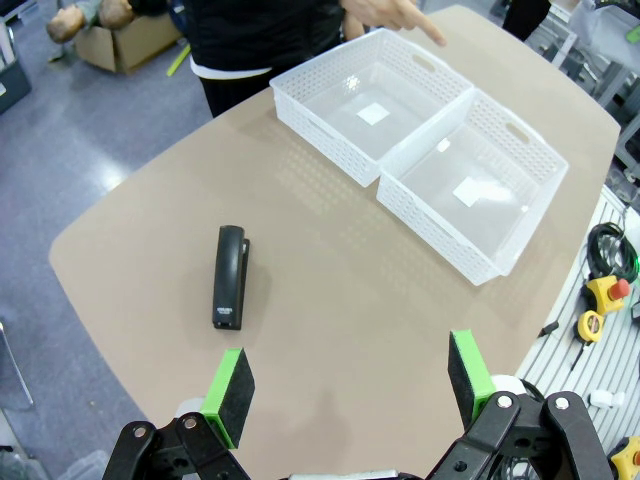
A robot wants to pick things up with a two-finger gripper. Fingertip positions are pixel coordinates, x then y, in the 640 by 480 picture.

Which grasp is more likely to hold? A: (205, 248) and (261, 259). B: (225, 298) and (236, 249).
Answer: A

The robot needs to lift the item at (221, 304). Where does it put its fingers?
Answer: [[210, 279], [251, 281]]

